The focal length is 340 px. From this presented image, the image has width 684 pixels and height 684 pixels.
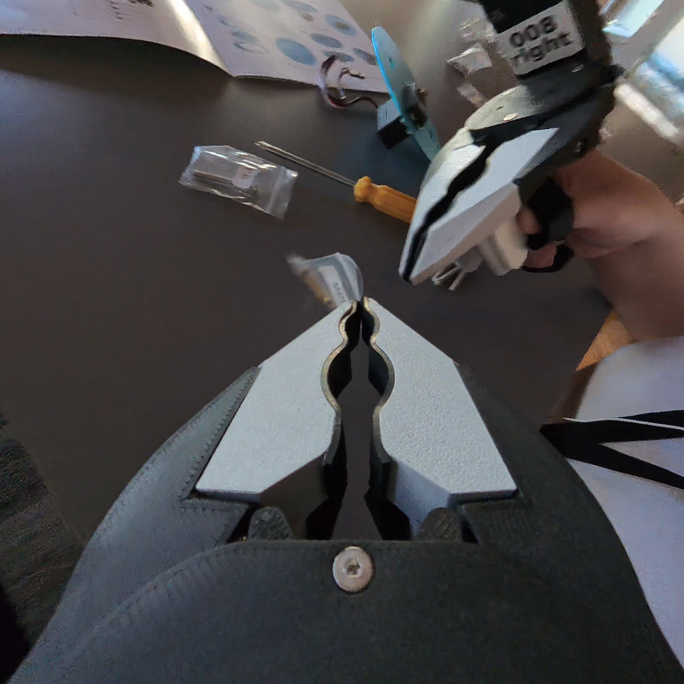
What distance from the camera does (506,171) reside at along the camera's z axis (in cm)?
15.7

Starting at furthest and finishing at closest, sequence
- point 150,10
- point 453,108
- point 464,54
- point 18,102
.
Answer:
point 464,54 > point 453,108 > point 150,10 > point 18,102

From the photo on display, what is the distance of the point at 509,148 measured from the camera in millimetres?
168

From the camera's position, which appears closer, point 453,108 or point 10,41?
point 10,41

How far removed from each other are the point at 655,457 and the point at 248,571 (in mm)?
232

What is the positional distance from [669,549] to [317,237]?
0.799 ft

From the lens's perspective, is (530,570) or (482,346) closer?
(530,570)

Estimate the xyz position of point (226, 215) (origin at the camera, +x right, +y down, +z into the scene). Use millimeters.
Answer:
(-68, -76, 204)

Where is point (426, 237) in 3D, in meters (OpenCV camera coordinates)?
(0.042, -0.052, 0.163)

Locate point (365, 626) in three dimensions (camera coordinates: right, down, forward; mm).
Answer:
(3, 37, 46)

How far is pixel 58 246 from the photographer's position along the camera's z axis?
16.4 centimetres

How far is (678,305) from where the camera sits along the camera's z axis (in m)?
0.262

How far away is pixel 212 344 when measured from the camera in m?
0.167

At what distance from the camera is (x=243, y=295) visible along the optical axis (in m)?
0.184

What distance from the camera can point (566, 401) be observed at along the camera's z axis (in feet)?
0.833

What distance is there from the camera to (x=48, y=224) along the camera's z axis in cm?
16.7

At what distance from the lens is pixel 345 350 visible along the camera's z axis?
0.345 ft

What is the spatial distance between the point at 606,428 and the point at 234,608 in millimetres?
243

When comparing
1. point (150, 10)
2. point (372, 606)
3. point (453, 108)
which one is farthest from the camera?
point (453, 108)

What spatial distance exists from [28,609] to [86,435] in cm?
6.3

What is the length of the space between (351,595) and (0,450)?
0.148 metres

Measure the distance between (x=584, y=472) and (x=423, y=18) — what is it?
2.180ft

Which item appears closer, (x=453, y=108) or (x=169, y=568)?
(x=169, y=568)
